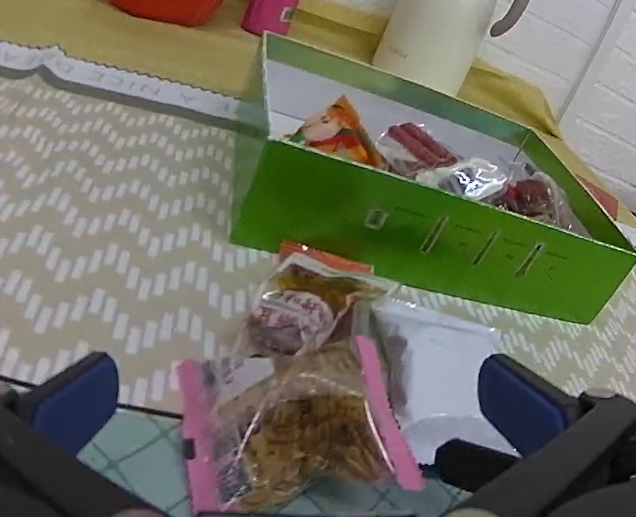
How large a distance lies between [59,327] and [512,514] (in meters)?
0.208

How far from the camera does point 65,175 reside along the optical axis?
0.300 meters

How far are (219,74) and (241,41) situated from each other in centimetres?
15.1

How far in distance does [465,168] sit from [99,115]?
25.6cm

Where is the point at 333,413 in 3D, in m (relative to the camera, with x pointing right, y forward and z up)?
(0.005, 0.194, -0.055)

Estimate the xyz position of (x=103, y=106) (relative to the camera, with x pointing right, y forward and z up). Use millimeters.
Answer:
(-158, 386, 110)

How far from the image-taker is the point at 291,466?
0.613 ft

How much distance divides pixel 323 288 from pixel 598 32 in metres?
0.813

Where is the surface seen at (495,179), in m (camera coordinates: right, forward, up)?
(0.116, 0.357, 0.051)

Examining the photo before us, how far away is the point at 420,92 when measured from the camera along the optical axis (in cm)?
48.0

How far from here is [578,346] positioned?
364 mm

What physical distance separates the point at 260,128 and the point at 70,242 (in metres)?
0.122

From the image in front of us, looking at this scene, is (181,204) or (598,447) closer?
(598,447)

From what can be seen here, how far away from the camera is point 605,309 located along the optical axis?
0.424 meters

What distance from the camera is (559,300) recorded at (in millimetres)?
368

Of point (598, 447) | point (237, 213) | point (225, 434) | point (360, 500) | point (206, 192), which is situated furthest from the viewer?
point (206, 192)

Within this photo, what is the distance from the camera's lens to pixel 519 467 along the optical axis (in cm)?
7.4

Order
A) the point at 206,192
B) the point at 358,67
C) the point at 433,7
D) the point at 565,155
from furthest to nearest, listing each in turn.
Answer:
the point at 565,155
the point at 433,7
the point at 358,67
the point at 206,192

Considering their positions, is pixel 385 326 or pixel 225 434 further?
pixel 385 326

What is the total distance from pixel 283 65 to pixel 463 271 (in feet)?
0.770

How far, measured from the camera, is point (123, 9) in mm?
584

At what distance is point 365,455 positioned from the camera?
193 millimetres

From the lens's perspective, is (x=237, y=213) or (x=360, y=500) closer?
(x=360, y=500)
